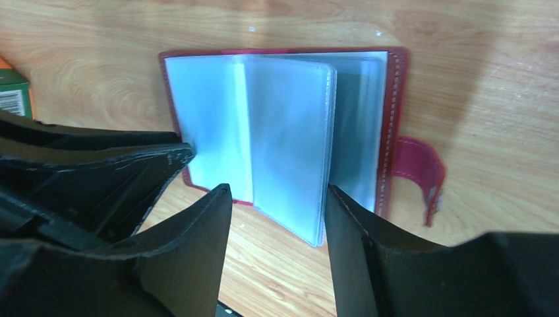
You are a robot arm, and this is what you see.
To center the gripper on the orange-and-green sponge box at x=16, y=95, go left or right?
left
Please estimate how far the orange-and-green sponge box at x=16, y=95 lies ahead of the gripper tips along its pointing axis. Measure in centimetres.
17.0
